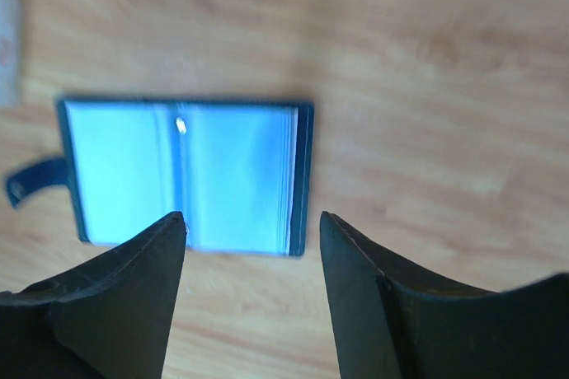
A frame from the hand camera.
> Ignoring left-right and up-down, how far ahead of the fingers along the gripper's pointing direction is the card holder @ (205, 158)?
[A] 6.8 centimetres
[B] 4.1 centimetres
[A] 6.8 centimetres
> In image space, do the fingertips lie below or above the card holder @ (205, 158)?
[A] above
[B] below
[B] below
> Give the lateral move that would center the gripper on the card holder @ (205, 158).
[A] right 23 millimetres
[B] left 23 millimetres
[B] left 23 millimetres
